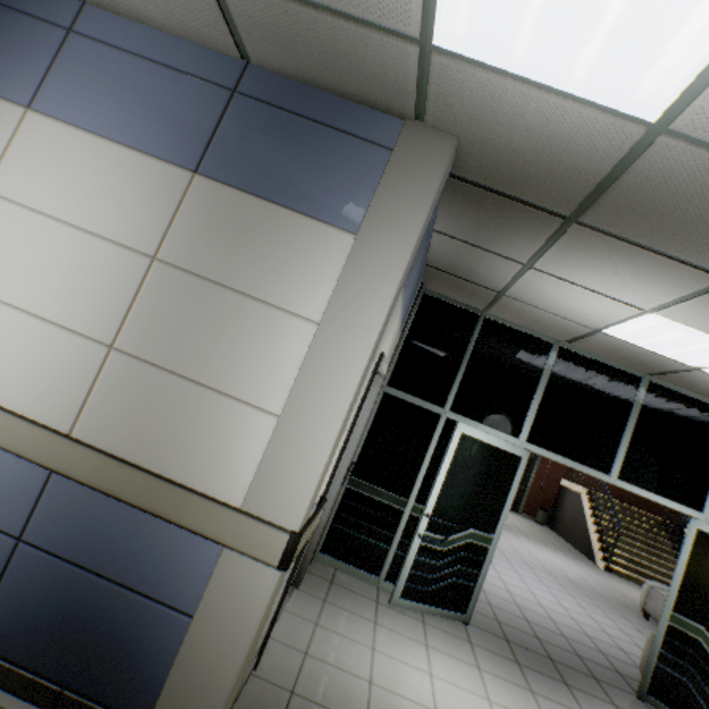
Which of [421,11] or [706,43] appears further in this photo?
[421,11]

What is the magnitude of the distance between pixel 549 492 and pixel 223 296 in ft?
59.1

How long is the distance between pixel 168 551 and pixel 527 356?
14.6 ft

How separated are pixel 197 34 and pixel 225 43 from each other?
0.56 ft

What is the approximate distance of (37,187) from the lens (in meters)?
2.77

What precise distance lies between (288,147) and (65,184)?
1.19 meters

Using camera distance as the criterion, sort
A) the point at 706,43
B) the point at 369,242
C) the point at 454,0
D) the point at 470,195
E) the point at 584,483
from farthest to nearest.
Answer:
the point at 584,483 → the point at 470,195 → the point at 369,242 → the point at 454,0 → the point at 706,43

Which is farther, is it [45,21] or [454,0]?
[45,21]

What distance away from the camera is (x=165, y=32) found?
9.19 feet

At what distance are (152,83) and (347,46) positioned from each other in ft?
3.89

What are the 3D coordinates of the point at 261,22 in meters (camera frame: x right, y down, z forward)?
(-0.43, -1.56, 2.35)

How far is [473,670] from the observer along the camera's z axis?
177 inches

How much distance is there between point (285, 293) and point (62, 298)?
1144mm

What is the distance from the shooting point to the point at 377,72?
92.1 inches

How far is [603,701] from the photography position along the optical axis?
489cm

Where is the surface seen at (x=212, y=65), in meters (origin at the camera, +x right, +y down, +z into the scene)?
(-0.76, -1.58, 2.76)

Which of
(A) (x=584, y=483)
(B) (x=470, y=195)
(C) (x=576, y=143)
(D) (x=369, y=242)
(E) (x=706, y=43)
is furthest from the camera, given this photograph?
(A) (x=584, y=483)

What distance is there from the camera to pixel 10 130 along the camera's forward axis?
2812mm

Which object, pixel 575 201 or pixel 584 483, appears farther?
pixel 584 483

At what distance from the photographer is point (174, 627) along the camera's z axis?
8.15 ft

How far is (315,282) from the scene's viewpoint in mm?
2594

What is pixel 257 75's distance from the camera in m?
2.74

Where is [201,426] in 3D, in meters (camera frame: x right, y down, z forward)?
(-0.74, 0.35, 2.57)
